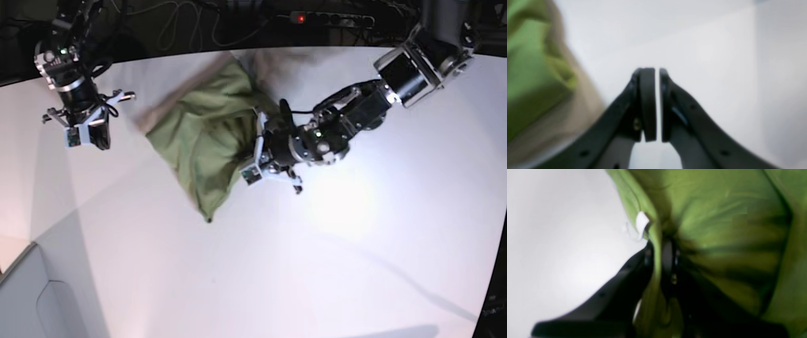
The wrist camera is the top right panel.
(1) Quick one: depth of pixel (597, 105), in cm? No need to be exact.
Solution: 17 centimetres
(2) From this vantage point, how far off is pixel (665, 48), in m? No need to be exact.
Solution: 0.20 metres
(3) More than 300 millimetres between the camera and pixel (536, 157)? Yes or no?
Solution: no
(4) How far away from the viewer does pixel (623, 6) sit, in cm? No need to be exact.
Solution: 21 centimetres
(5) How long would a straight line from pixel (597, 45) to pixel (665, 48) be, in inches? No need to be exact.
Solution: 3 inches
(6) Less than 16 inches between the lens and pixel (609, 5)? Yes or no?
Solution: yes
